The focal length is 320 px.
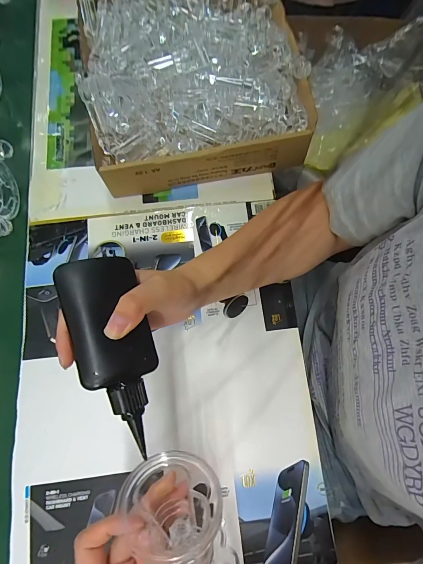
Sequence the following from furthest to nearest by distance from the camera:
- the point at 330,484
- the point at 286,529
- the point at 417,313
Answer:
the point at 330,484
the point at 286,529
the point at 417,313

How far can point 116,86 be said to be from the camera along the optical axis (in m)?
0.416

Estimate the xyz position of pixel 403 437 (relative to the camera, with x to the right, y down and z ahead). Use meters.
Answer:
(0.154, 0.126, 0.233)

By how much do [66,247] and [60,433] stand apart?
23.5 cm

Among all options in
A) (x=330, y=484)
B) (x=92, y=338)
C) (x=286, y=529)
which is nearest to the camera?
(x=92, y=338)

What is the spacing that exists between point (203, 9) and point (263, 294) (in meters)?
0.417

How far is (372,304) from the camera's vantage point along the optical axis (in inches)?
11.23

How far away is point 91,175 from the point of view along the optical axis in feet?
1.547

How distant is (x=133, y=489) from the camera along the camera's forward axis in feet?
0.670

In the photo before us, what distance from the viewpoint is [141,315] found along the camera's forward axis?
229 mm

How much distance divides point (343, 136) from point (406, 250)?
0.456 metres

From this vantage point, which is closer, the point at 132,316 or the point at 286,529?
the point at 132,316

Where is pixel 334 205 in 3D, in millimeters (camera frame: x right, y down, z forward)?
(136, -80, 351)

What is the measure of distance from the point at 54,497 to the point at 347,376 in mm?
336

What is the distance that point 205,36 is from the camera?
1.506 ft

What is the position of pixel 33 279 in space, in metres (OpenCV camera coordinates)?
(-0.228, 0.002, 0.421)

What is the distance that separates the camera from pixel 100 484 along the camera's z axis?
327 mm

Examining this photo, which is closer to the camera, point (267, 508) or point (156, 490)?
point (156, 490)

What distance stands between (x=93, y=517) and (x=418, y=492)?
1.025 ft

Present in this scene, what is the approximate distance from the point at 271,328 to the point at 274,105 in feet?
0.912

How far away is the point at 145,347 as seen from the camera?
0.761 feet

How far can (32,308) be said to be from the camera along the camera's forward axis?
0.411 meters

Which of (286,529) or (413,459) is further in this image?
(286,529)
